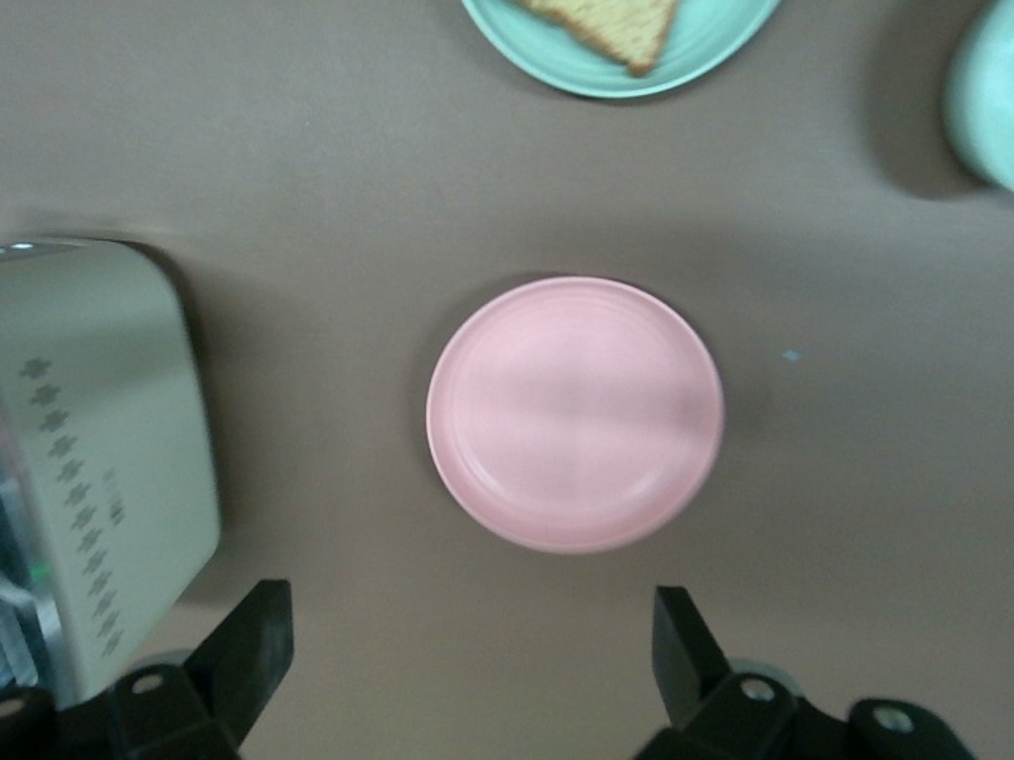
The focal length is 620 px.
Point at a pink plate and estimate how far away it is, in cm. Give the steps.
Location: (575, 402)
Edges: (428, 414), (721, 414)
Apparent size = 721 - 428 = 293 px
Physical size ~ 20.1 cm
Distance from the camera = focal length * physical size / apparent size = 620 * 20.1 / 293 = 42.5 cm
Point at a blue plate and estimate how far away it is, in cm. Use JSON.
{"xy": [713, 30], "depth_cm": 34.6}
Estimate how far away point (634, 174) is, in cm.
38.4
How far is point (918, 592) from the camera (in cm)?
47.6
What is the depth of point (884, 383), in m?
0.42
